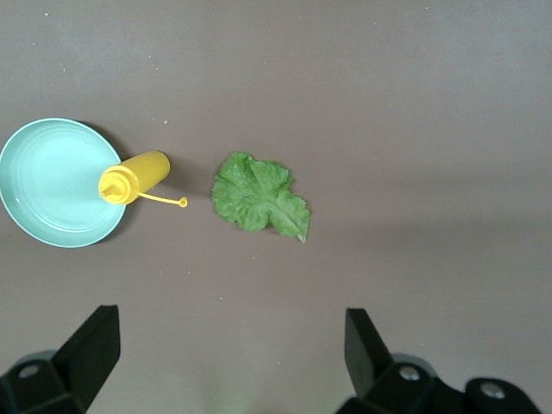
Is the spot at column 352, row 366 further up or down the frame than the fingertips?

down

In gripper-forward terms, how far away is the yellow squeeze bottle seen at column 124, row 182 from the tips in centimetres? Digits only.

27.8

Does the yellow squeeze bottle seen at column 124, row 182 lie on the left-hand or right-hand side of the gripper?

left

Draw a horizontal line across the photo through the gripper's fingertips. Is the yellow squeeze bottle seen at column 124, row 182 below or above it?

above

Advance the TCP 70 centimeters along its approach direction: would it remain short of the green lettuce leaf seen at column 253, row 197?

nope

